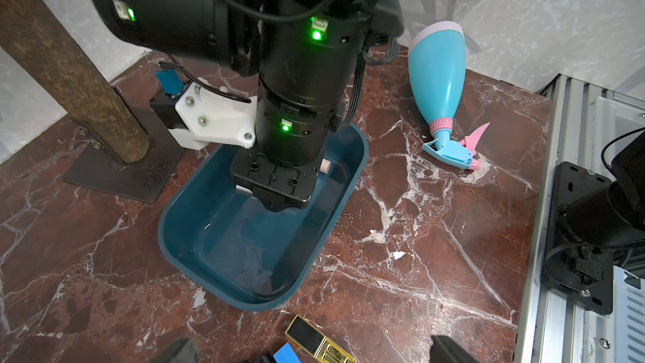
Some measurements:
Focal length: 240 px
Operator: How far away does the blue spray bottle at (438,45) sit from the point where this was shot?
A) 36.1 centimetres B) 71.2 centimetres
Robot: A
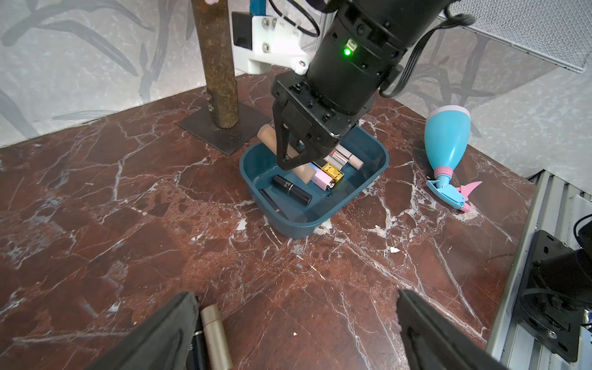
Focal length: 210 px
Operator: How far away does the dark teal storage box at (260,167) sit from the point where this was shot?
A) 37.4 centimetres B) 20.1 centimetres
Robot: A
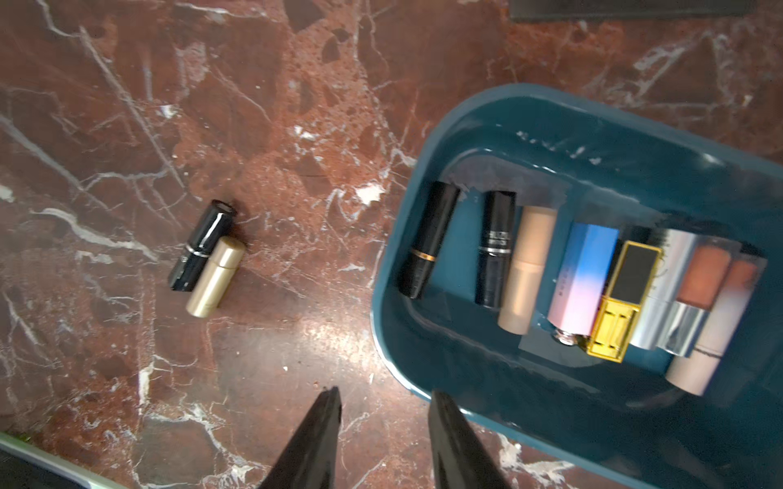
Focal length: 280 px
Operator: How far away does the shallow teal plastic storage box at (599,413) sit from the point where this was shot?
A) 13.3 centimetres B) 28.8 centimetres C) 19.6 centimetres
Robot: C
